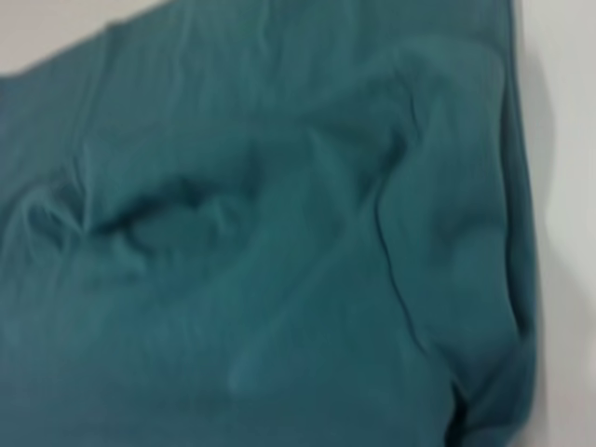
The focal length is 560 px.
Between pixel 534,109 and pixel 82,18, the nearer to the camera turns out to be pixel 534,109.
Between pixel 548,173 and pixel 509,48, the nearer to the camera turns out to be pixel 548,173.
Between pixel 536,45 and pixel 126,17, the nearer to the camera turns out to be pixel 536,45.
